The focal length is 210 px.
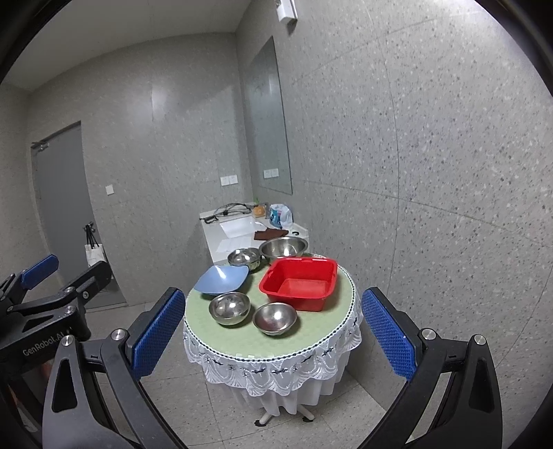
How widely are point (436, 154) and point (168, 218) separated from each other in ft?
7.068

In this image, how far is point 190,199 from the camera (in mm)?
2021

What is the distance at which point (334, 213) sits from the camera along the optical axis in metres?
1.021

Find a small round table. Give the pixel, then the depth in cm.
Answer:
(242,340), 50.8 cm

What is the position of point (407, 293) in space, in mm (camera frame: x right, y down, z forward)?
(511, 245, 659)

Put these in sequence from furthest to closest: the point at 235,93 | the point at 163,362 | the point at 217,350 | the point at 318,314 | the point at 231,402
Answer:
the point at 235,93, the point at 163,362, the point at 231,402, the point at 318,314, the point at 217,350

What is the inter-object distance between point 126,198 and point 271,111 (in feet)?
5.200

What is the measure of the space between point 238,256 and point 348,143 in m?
0.662

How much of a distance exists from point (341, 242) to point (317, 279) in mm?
356

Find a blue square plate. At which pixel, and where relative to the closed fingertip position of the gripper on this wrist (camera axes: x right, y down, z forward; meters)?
[221, 279], offset (-0.183, 0.148, 0.616)

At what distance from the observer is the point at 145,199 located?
183.8 centimetres

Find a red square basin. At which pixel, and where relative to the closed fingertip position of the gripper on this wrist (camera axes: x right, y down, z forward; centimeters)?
(299, 283), offset (9.6, 15.8, 60.1)

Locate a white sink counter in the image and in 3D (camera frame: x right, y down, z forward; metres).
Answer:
[235, 231], at (-0.274, 0.026, 1.600)

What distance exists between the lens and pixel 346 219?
0.934 metres

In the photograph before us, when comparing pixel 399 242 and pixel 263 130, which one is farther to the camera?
pixel 263 130

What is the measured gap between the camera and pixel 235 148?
2053 mm

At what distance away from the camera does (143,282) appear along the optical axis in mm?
2025

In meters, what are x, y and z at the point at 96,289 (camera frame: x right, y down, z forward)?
(-0.121, 0.042, 0.106)

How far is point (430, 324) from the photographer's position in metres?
0.552

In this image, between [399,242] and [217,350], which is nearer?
[217,350]

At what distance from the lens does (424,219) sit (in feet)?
1.795
